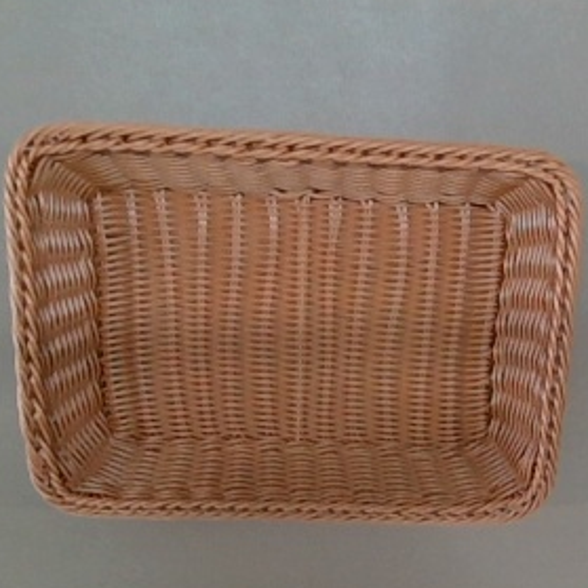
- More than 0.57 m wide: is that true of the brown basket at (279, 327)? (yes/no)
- No
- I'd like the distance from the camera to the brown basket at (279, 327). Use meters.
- Roughly 0.562 m
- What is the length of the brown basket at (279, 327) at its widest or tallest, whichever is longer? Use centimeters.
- Roughly 34.1 cm
